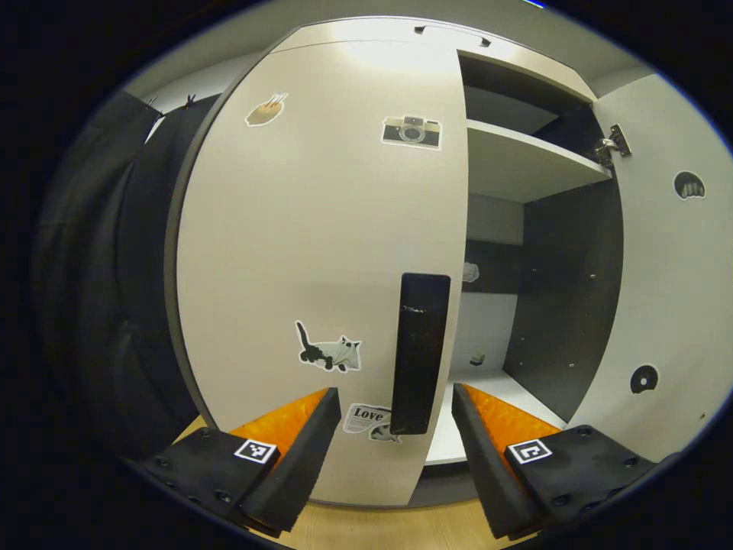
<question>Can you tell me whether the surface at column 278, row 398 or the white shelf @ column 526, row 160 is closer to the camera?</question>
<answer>The surface at column 278, row 398</answer>
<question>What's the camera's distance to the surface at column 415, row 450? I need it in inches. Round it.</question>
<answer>8 inches</answer>
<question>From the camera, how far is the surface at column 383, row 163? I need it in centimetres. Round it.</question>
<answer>18 centimetres</answer>
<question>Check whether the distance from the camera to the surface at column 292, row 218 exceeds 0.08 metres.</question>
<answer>Yes</answer>
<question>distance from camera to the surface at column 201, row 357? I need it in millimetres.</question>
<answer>192 millimetres</answer>
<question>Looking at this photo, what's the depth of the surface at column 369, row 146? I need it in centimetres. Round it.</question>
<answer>18 centimetres</answer>
